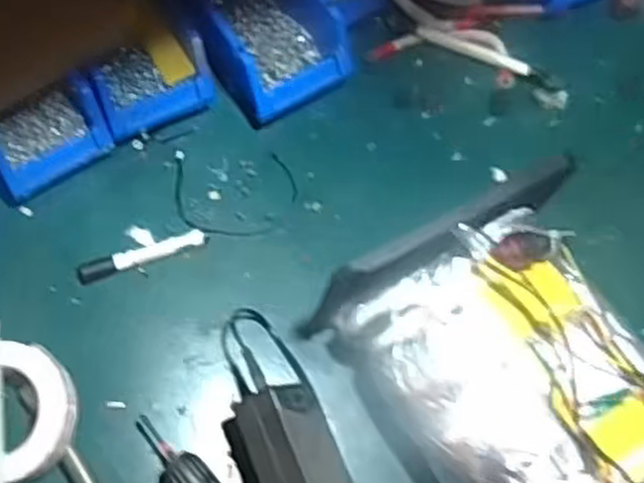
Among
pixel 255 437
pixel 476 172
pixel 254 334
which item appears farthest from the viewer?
pixel 476 172

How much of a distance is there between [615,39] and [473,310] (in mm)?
420

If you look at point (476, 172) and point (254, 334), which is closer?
point (254, 334)

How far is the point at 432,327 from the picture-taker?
26.11 inches

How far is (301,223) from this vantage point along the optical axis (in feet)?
2.590

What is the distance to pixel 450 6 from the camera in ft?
2.868

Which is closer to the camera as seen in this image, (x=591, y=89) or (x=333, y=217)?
(x=333, y=217)

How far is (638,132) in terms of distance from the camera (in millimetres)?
885

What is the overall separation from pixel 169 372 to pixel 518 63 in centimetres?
48.5

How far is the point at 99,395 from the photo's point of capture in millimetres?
686

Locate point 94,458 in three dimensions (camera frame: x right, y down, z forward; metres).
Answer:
(-0.202, 0.195, 0.660)

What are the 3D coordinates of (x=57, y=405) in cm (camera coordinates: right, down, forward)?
(-22.3, 14.0, 62.2)

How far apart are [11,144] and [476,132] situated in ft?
1.563

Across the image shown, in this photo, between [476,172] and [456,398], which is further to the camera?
[476,172]

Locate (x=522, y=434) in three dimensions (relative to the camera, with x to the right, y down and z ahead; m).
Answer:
(0.146, 0.147, 0.637)

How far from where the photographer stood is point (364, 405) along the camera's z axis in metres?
0.742

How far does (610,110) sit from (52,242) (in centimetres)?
59.0

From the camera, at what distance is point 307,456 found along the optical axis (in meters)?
0.635

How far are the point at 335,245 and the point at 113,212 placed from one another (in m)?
0.224

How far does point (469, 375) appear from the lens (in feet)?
2.154

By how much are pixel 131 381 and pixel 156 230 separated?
0.503 ft

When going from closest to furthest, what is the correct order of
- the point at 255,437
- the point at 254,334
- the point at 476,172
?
the point at 255,437 < the point at 254,334 < the point at 476,172

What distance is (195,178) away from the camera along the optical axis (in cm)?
77.8
